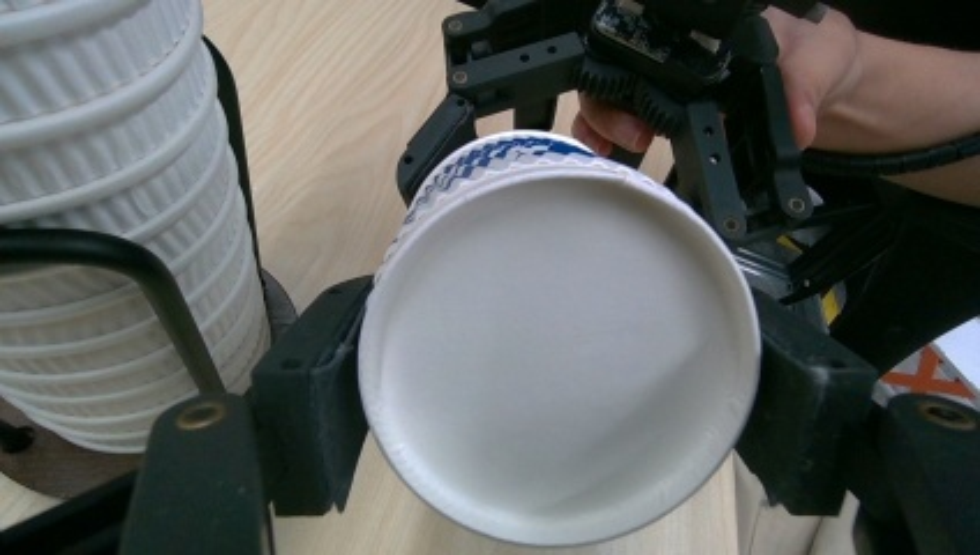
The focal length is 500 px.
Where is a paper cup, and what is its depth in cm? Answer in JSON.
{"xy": [560, 364], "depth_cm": 8.0}
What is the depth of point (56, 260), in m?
0.085
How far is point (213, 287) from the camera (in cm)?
13.4
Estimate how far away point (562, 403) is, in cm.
8.1
